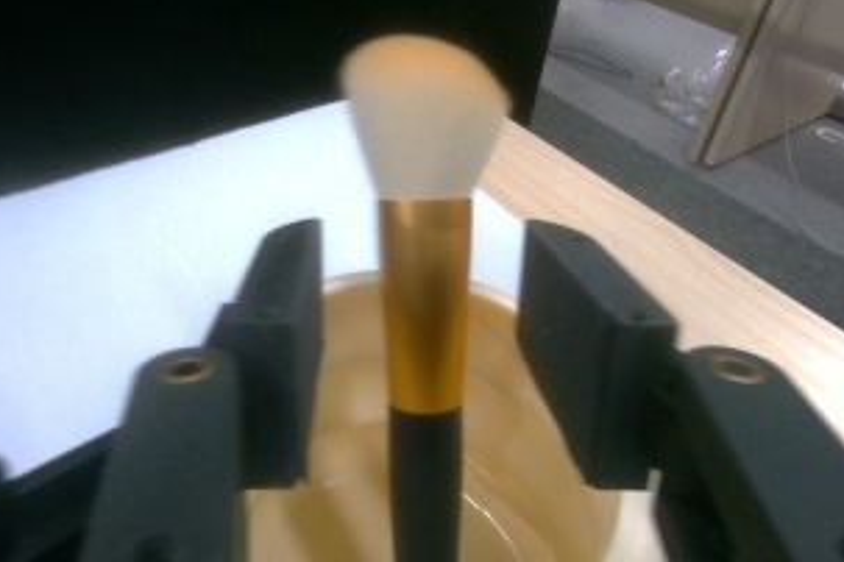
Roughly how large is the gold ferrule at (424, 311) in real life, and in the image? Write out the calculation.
Actual size: about 3.5 cm
Opposite edges: (424, 201), (424, 413)
Size in the image = 413 - 201 = 212 px
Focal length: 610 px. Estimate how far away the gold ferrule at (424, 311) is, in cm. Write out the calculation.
Distance from the camera = focal length * actual size / size in the image = 610 * 3.5 / 212 = 10.1 cm
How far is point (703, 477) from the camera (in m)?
0.062
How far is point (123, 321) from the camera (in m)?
0.265
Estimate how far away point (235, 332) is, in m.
0.073
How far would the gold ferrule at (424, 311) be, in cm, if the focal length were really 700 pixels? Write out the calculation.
Distance from the camera = focal length * actual size / size in the image = 700 * 3.5 / 212 = 11.6 cm
